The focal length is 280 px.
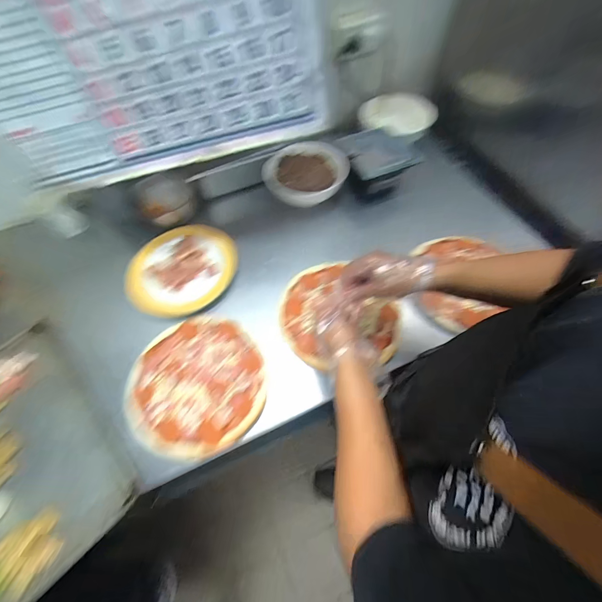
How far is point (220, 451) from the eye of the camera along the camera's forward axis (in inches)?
19.76

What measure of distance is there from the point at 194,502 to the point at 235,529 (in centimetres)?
20.4

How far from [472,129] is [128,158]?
1.03m

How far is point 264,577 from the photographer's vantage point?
1.09m

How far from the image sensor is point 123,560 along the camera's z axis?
1.04m

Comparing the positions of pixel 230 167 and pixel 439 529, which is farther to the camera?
pixel 230 167

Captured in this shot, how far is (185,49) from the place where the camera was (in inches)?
16.52

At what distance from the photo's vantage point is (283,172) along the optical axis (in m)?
0.74

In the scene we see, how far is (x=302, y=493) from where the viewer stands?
3.982 ft

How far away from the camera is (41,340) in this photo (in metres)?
0.61

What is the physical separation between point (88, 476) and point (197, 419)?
21.2 centimetres

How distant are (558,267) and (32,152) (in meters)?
0.85

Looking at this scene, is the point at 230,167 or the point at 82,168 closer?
the point at 82,168

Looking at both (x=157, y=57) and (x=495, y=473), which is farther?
(x=157, y=57)

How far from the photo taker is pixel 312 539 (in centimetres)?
114.5

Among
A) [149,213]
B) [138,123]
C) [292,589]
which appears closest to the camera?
[138,123]

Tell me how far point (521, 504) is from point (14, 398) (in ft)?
2.55

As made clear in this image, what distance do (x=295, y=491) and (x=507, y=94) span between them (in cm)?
166.4

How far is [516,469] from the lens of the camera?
0.17 m

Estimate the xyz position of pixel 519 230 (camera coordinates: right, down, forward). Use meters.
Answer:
(0.660, -0.214, 0.840)

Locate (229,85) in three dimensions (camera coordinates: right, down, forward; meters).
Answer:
(-0.119, -0.359, 0.464)

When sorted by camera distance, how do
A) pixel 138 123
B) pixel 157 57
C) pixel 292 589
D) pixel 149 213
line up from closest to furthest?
pixel 157 57 < pixel 138 123 < pixel 149 213 < pixel 292 589

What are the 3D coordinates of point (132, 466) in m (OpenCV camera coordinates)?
(-0.295, 0.289, 0.486)
